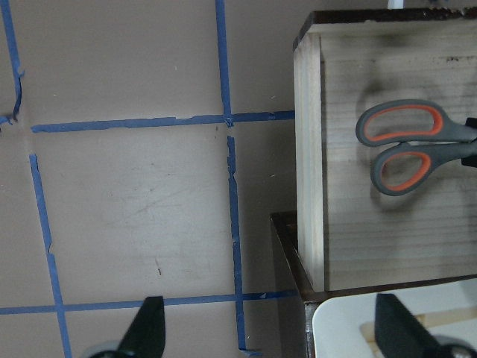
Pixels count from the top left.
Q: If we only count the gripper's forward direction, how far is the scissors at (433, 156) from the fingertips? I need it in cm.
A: 14.4 cm
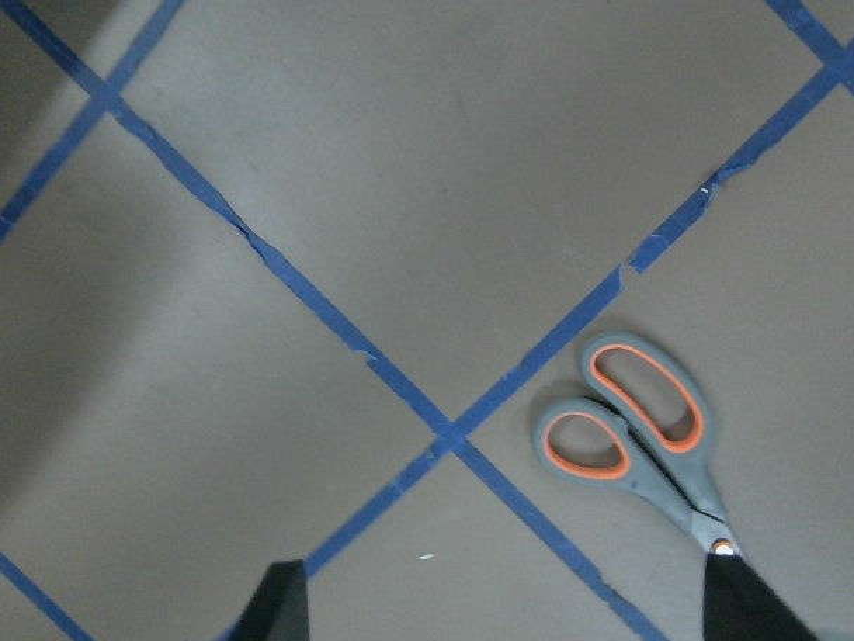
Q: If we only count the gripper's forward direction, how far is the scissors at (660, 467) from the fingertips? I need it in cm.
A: 15.7 cm
